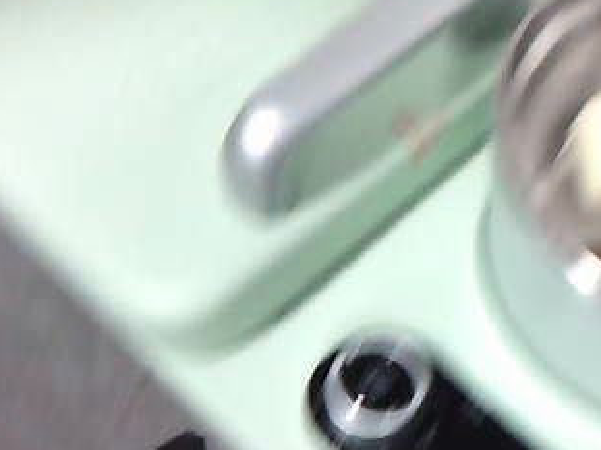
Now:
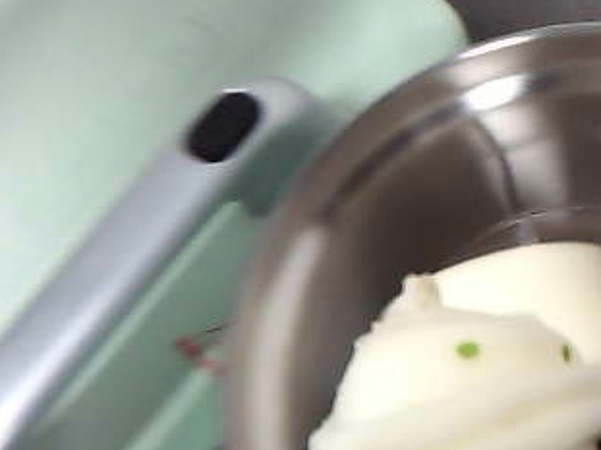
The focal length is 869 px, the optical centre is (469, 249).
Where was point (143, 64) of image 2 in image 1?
out of view
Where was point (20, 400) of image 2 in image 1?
[314, 102]
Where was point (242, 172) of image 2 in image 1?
out of view
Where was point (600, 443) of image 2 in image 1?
on the gripper
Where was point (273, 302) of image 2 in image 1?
[523, 65]
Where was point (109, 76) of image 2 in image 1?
out of view
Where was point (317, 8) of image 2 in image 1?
out of view
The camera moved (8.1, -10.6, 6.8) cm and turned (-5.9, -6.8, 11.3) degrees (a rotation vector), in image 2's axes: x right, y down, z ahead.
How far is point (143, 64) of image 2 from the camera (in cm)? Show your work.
Match in image 1: out of view, so can't triangulate
Depth ~ 29.1 cm
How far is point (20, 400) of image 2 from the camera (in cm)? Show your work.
Match in image 1: (314, 102)
Lens distortion: small
Corrected for the turn = (314, 102) rotated by (5.9, 6.8, -11.3) degrees = (381, 35)
Parallax in y = 35 - 400 = -365 px
Pixels from centre = 35 - 249 = -214 px
Depth = (focal length * move down - pixels from centre * move ahead) / parallax = (869 * (-10.6) - (-214) * 6.8) / (-365) = (-9211.4 - (-1455.2)) / (-365) = -7756.2 / (-365) = 21.2 cm
